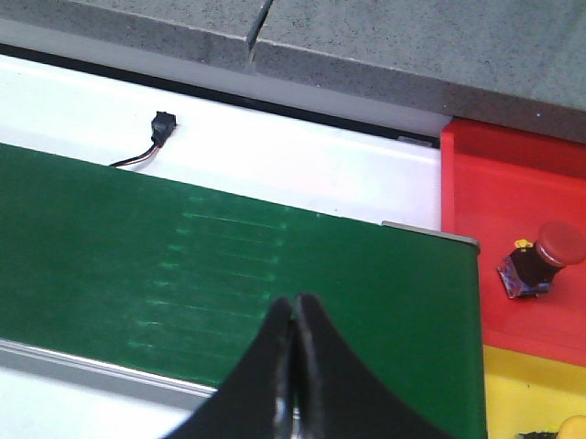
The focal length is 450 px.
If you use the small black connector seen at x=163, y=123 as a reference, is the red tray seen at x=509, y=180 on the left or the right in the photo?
Right
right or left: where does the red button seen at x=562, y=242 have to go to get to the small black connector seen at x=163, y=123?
Left
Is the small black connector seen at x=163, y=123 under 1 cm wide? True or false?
False
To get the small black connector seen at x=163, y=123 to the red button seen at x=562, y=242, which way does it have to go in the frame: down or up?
Down
